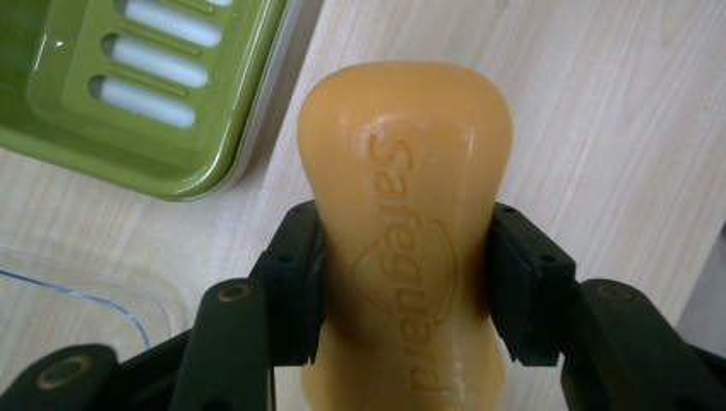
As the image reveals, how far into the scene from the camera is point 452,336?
0.258 feet

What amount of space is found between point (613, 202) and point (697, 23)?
0.308 ft

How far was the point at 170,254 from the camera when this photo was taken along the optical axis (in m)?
0.17

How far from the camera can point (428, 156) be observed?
0.07 metres

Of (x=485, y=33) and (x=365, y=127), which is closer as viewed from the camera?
(x=365, y=127)

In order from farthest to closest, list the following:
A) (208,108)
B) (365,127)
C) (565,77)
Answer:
(565,77) → (208,108) → (365,127)

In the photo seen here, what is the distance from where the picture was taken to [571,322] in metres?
0.07

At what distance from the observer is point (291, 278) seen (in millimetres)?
70

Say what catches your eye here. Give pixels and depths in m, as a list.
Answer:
- dish [129, 95]: 0.150 m

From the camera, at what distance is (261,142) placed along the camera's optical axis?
164 millimetres

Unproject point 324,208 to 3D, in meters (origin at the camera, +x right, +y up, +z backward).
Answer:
(-0.008, 0.000, -0.080)

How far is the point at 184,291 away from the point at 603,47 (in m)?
0.23

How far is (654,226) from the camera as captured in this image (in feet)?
0.61

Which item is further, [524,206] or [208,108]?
[524,206]

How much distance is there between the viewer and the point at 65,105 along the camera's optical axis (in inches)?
5.71

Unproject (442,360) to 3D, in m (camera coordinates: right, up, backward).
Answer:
(0.017, -0.033, -0.078)

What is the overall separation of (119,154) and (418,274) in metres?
0.12

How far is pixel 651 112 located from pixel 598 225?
0.198 ft
